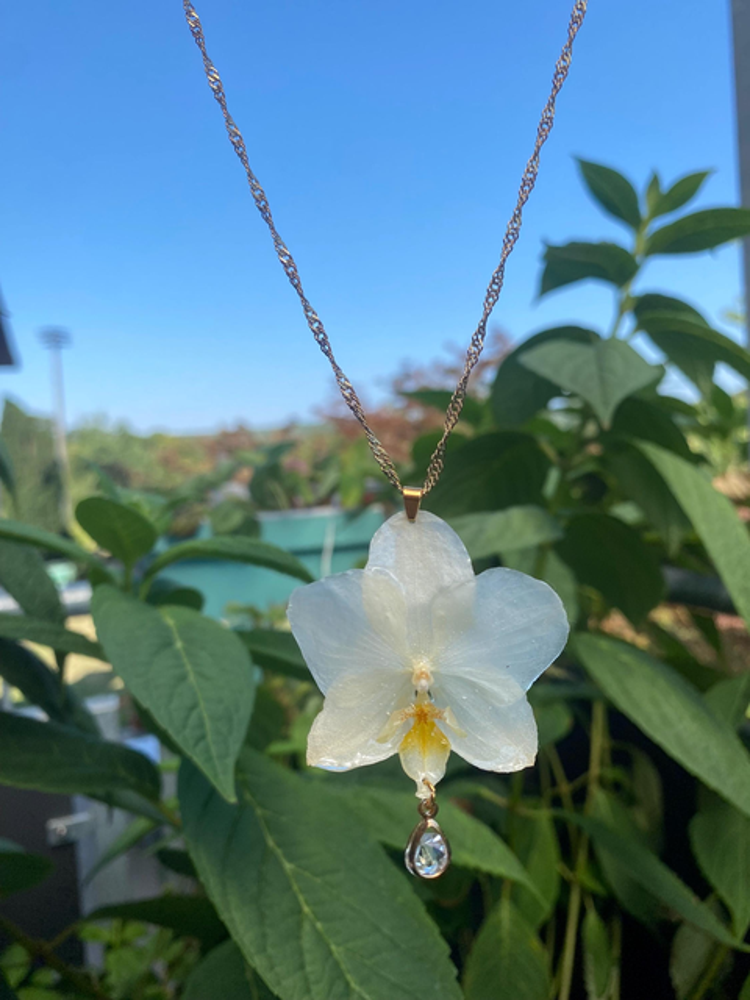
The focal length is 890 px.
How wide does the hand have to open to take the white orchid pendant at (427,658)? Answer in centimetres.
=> 5.0 centimetres
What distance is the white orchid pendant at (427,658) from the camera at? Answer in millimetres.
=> 164 millimetres
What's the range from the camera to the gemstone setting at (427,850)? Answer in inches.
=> 6.7 inches
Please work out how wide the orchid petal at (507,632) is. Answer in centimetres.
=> 2.0 centimetres
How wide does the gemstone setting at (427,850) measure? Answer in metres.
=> 0.008 metres
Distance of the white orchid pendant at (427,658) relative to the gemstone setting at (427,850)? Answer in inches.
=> 1.5 inches
